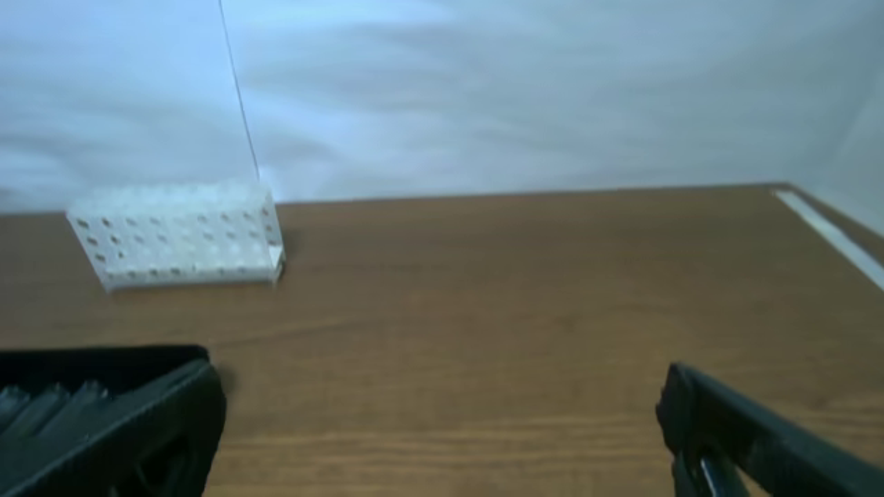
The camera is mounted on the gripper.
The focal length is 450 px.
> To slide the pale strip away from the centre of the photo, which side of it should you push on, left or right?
left
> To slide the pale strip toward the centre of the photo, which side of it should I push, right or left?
right
